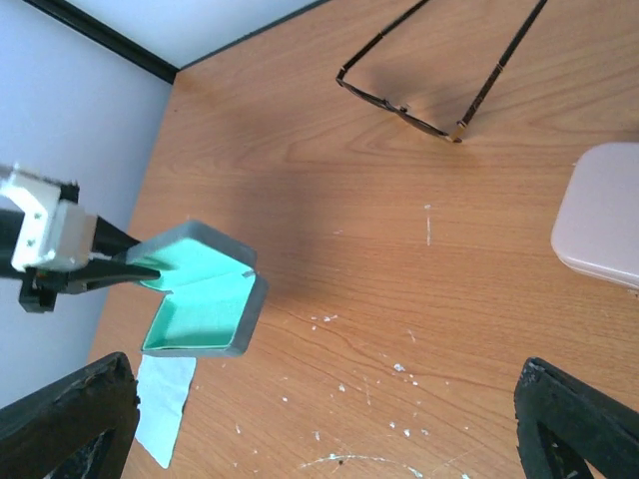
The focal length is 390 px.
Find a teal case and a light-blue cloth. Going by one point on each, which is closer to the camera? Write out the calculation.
Teal case: at (207, 314), depth ≈ 35.8 cm
Light-blue cloth: at (165, 378), depth ≈ 50.3 cm
Comparison: 35.8 < 50.3
Closer: teal case
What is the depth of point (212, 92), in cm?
63.8
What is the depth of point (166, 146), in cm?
71.3
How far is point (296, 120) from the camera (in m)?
0.458
